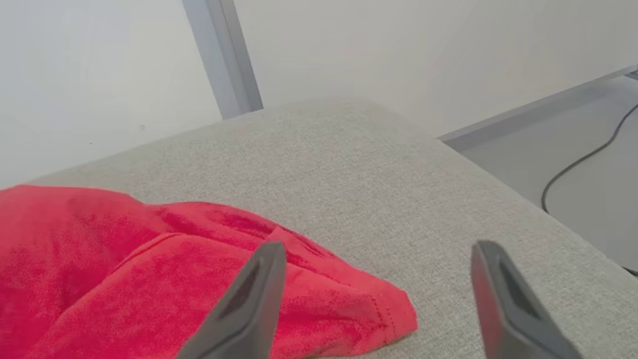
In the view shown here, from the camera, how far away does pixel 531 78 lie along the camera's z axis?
3.116 ft

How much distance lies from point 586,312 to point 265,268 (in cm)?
19.0

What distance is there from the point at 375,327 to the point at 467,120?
30.46 inches

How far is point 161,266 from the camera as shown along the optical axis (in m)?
0.22

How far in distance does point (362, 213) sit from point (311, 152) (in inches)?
3.85

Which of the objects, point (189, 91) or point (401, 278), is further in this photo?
point (189, 91)

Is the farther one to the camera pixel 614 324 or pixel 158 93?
pixel 158 93

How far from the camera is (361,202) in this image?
0.32 meters

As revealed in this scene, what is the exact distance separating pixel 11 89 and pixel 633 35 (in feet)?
4.03

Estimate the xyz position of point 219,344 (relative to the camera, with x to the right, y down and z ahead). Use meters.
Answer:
(-0.016, 0.028, 0.079)

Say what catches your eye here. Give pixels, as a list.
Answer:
- garment [80, 287]

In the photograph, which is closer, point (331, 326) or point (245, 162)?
point (331, 326)

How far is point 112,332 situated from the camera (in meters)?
0.21

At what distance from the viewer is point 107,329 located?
21.3cm

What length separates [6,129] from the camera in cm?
56.6

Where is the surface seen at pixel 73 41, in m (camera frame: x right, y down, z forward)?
(-0.281, -0.160, 0.556)

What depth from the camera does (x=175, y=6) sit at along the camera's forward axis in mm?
587

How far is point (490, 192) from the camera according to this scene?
305 mm
